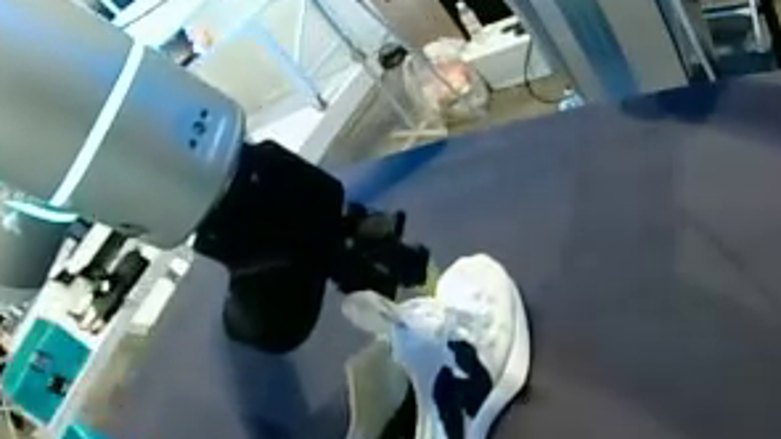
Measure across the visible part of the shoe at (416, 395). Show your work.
Actual span ≈ 13.2 cm
Endpoints: (348, 385), (503, 408)
Apparent span = sqrt((503 - 348)^2 + (408 - 385)^2) = 157 px
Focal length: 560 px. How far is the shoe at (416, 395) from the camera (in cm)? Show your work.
Depth = focal length * actual span / apparent span = 560 * 13.2 / 157 = 47.1 cm
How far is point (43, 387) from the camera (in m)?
1.374
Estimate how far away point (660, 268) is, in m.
0.474
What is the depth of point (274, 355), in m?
0.763
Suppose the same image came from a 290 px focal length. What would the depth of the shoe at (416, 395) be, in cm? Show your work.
Depth = focal length * actual span / apparent span = 290 * 13.2 / 157 = 24.4 cm
